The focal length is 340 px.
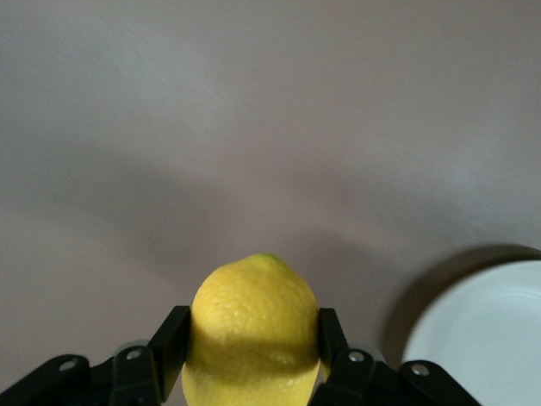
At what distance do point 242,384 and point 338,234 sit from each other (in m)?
0.173

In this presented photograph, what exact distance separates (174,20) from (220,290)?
0.686ft

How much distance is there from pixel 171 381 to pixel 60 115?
0.769 ft

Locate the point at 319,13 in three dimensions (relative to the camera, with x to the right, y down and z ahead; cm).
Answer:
(3.6, -14.0, 24.6)

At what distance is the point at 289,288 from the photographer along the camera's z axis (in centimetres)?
14.7

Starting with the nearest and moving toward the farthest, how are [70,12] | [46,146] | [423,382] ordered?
[423,382], [70,12], [46,146]

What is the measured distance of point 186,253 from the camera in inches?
11.29

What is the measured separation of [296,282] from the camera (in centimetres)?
15.4

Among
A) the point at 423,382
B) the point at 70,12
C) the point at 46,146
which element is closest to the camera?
the point at 423,382

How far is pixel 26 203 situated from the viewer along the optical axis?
11.09 inches

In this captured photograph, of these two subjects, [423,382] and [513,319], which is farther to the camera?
[513,319]

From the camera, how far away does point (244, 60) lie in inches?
10.02

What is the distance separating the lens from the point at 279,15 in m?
0.247

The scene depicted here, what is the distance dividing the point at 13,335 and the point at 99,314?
0.086 metres

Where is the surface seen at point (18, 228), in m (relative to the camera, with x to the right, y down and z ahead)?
(-0.216, 0.022, 0.287)

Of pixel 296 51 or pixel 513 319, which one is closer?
pixel 296 51

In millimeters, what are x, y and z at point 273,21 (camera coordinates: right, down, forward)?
(2, -135, 248)

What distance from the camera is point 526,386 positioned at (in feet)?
0.964

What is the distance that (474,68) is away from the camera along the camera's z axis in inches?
9.89

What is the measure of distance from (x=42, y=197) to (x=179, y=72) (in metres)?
0.156

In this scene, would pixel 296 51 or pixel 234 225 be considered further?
pixel 234 225

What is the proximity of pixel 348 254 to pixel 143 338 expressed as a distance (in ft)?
0.660

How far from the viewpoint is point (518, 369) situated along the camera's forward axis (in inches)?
11.46
